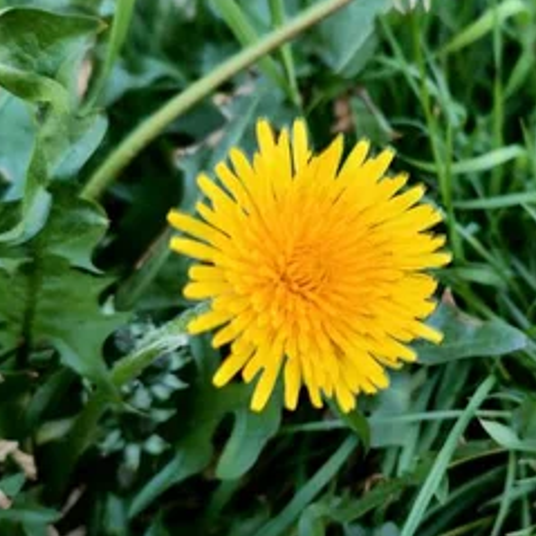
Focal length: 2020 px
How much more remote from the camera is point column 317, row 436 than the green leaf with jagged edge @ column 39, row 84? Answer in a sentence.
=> Compared with the green leaf with jagged edge @ column 39, row 84, point column 317, row 436 is farther from the lens by 7.4 cm.
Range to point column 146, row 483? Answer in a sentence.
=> The range from the camera to point column 146, row 483 is 35.2 cm.
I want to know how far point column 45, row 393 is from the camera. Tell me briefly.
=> Point column 45, row 393 is at a depth of 34.3 cm.
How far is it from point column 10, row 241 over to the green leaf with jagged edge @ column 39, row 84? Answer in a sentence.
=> The distance of point column 10, row 241 from the green leaf with jagged edge @ column 39, row 84 is about 2.8 cm.
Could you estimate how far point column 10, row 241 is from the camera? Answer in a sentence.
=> Point column 10, row 241 lies at roughly 31.1 cm from the camera.
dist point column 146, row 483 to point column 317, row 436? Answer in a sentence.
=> The direct distance between point column 146, row 483 and point column 317, row 436 works out to 3.5 cm.
